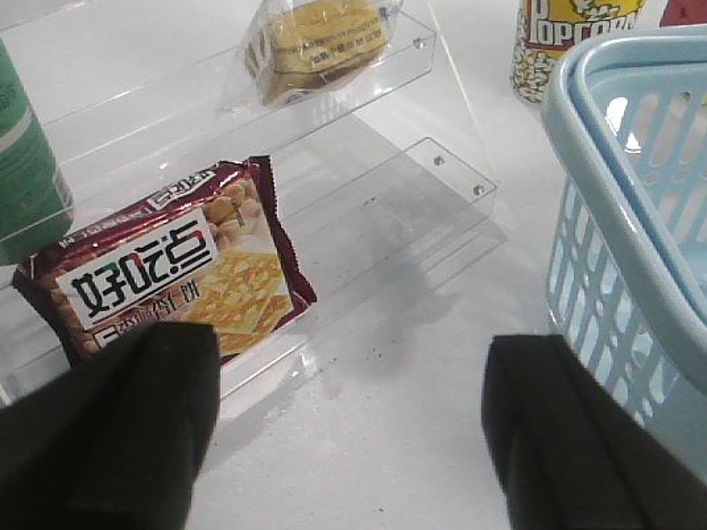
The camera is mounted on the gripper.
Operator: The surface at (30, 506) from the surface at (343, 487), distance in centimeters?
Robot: 32.8 centimetres
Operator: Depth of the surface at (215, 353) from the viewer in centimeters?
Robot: 11.5 centimetres
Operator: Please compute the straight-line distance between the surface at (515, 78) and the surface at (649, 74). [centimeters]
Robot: 26.7 centimetres
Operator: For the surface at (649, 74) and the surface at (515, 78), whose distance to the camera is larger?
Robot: the surface at (515, 78)
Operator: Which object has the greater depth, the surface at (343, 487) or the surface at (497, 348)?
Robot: the surface at (343, 487)
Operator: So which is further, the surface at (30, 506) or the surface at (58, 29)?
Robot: the surface at (58, 29)
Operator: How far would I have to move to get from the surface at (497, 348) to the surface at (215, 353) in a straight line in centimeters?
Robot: 4.9 centimetres
